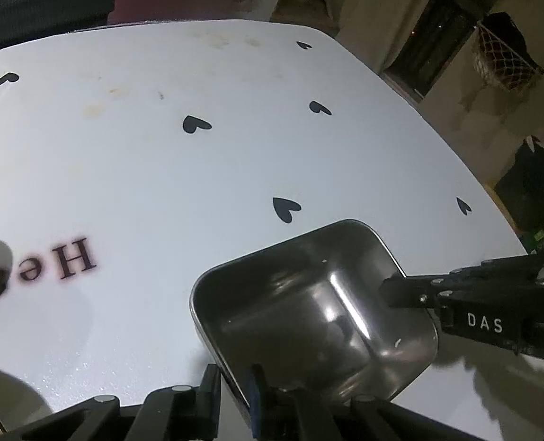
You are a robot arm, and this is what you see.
Looking through the camera, the spot at <405, 341> is about 19.5 centimeters away.
From the lens, the rectangular steel tray at <310, 305> is about 20.3 centimeters away.
Of the white table at <139, 173> and the spot at <313, 186>, the camera is farther from the spot at <313, 186>.
The spot at <267, 196> lies at roughly 28.5 centimeters from the camera.
The estimated depth of the spot at <272, 348> from the camera is 18.4 centimeters.
The 3D distance between the rectangular steel tray at <310, 305> and the white table at <139, 173> comes to 16.0 centimeters.
